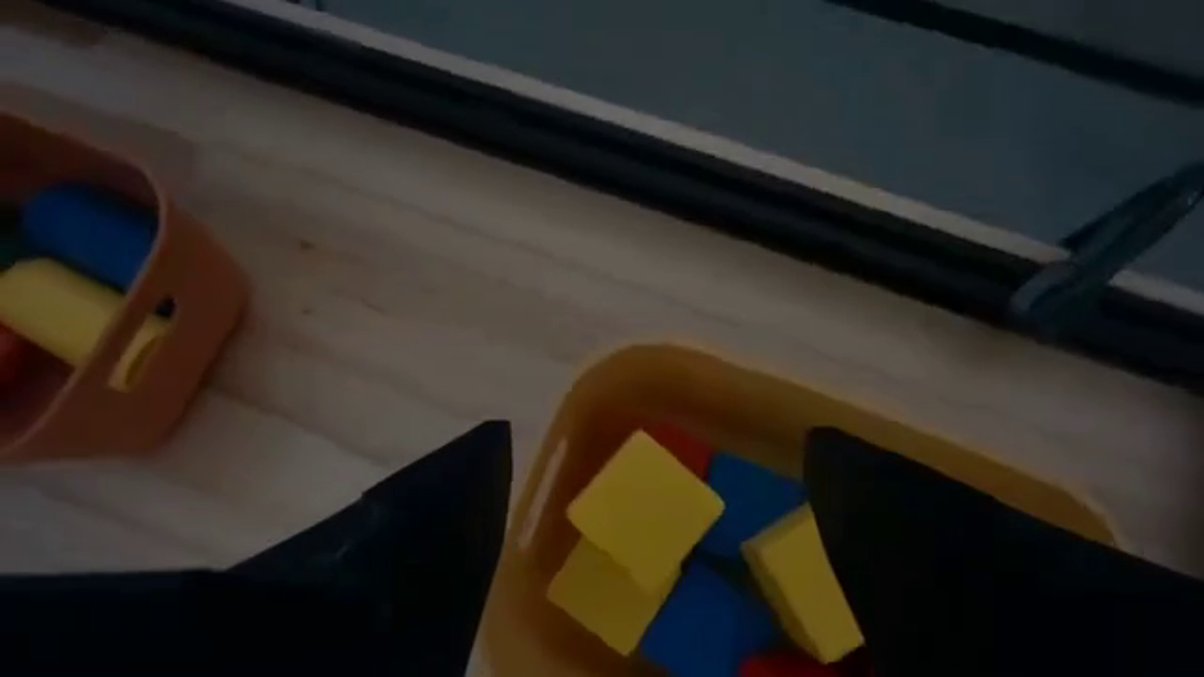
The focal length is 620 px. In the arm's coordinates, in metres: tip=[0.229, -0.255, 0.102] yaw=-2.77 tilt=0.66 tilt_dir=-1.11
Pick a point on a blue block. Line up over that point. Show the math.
Blue block: at (762, 495)
Spot straight below the gripper: (662, 473)
Offset right in the image ~ 0.031 m
Offset up in the image ~ -0.005 m
Image right, in the arm's axes = (cos(yaw), sin(yaw)) = (cos(-2.77), sin(-2.77)) = (-0.932, -0.363)
Image up, in the arm's axes = (-sin(yaw), cos(yaw)) = (0.363, -0.932)
Move = offset right * image right + offset up * image up = 0.031 * (-0.932, -0.363) + (-0.005) * (0.363, -0.932) = (-0.031, -0.007) m
New position = tip + move = (0.229, -0.255) + (-0.031, -0.007) = (0.198, -0.262) m
Length of the move = sqrt((-0.031)**2 + (-0.007)**2) = 0.032 m
Lined up already (within 0.02 m)? 0.032 >= 0.02, so no
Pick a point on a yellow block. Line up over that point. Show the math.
Yellow block: at (646, 510)
Spot straight below the gripper: (662, 473)
Offset right in the image ~ -0.004 m
Offset up in the image ~ -0.009 m
Image right, in the arm's axes = (cos(yaw), sin(yaw)) = (cos(-2.77), sin(-2.77)) = (-0.932, -0.363)
Image up, in the arm's axes = (-sin(yaw), cos(yaw)) = (0.363, -0.932)
Move = offset right * image right + offset up * image up = -0.004 * (-0.932, -0.363) + (-0.009) * (0.363, -0.932) = (0.000, 0.010) m
New position = tip + move = (0.229, -0.255) + (0.000, 0.010) = (0.229, -0.245) m
Length of the move = sqrt(0.000**2 + 0.010**2) = 0.010 m
Lined up already (within 0.02 m)? 0.010 < 0.02, so yes
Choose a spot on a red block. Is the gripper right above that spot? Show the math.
Red block: at (697, 450)
Spot straight below the gripper: (662, 473)
Offset right in the image ~ 0.012 m
Offset up in the image ~ 0.009 m
Image right, in the arm's axes = (cos(yaw), sin(yaw)) = (cos(-2.77), sin(-2.77)) = (-0.932, -0.363)
Image up, in the arm's axes = (-sin(yaw), cos(yaw)) = (0.363, -0.932)
Move = offset right * image right + offset up * image up = 0.012 * (-0.932, -0.363) + 0.009 * (0.363, -0.932) = (-0.008, -0.013) m
New position = tip + move = (0.229, -0.255) + (-0.008, -0.013) = (0.221, -0.268) m
Length of the move = sqrt((-0.008)**2 + (-0.013)**2) = 0.015 m
Lined up (within 0.02 m)? 0.015 < 0.02, so yes
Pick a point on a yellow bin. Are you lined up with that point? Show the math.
Yellow bin: at (755, 412)
Spot straight below the gripper: (662, 473)
Offset right in the image ~ 0.029 m
Offset up in the image ~ 0.020 m
Image right, in the arm's axes = (cos(yaw), sin(yaw)) = (cos(-2.77), sin(-2.77)) = (-0.932, -0.363)
Image up, in the arm's axes = (-sin(yaw), cos(yaw)) = (0.363, -0.932)
Move = offset right * image right + offset up * image up = 0.029 * (-0.932, -0.363) + 0.020 * (0.363, -0.932) = (-0.020, -0.029) m
New position = tip + move = (0.229, -0.255) + (-0.020, -0.029) = (0.209, -0.284) m
Length of the move = sqrt((-0.020)**2 + (-0.029)**2) = 0.035 m
Lined up (within 0.02 m)? 0.035 >= 0.02, so no
